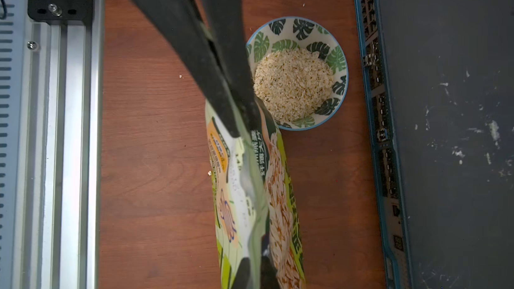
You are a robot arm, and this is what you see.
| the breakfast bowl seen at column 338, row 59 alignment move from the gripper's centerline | 0.09 metres to the right; 0.07 metres up |
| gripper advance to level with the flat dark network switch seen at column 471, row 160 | 0.17 metres |
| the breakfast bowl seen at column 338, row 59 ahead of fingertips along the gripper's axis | 0.20 metres |
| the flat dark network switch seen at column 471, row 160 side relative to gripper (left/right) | Right |
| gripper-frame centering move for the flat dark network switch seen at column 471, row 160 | 0.26 metres to the right; 0.04 metres down |
